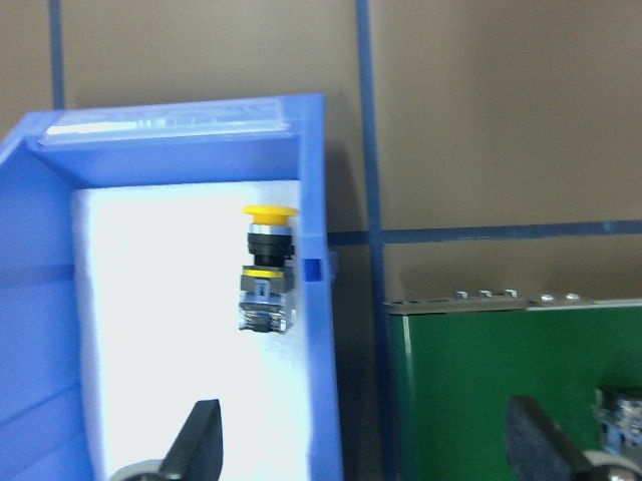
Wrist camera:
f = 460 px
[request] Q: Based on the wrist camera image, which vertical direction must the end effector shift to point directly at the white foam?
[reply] up
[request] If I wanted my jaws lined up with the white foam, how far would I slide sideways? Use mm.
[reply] left by 126
